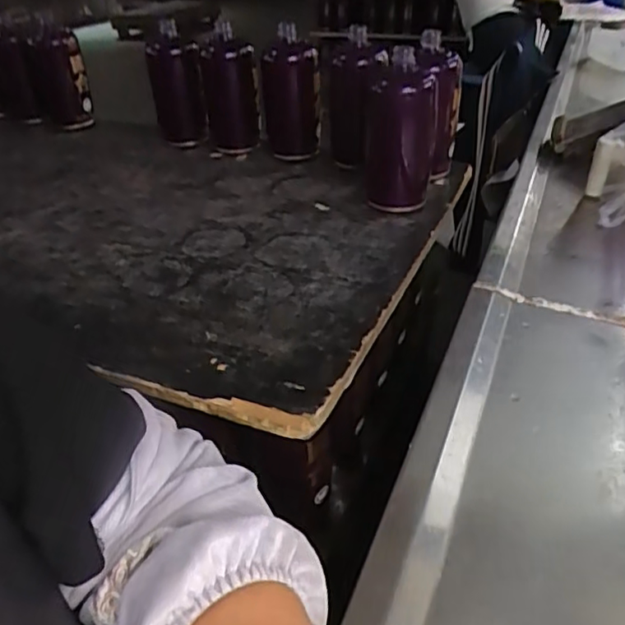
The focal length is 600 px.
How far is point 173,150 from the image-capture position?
3.314 ft

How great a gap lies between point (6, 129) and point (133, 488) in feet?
3.667

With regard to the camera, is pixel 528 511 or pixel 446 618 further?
pixel 528 511

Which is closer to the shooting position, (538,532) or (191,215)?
(538,532)

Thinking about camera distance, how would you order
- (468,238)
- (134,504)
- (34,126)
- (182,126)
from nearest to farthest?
(134,504) → (182,126) → (34,126) → (468,238)

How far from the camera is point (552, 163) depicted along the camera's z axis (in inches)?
37.37

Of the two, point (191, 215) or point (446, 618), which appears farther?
point (191, 215)

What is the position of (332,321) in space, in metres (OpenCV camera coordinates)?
(0.019, 0.009, 0.556)

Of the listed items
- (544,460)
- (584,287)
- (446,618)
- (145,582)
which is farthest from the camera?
(584,287)

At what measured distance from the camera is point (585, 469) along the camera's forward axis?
20.50 inches

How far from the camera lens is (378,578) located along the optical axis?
0.361m

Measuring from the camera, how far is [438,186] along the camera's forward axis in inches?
32.12

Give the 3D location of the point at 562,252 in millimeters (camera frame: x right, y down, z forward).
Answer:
(310, -74, 739)

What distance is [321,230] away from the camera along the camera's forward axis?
0.719 m

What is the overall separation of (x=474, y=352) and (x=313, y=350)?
146mm

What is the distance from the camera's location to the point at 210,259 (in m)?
0.672

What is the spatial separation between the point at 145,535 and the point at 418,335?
69.9 cm

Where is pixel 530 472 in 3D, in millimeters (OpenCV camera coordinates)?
(197, 145, 538)

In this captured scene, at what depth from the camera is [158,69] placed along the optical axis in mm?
953

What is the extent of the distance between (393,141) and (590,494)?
459 mm

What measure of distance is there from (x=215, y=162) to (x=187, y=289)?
1.382 feet

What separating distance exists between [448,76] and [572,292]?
0.329 m

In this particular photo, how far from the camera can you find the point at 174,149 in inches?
39.79
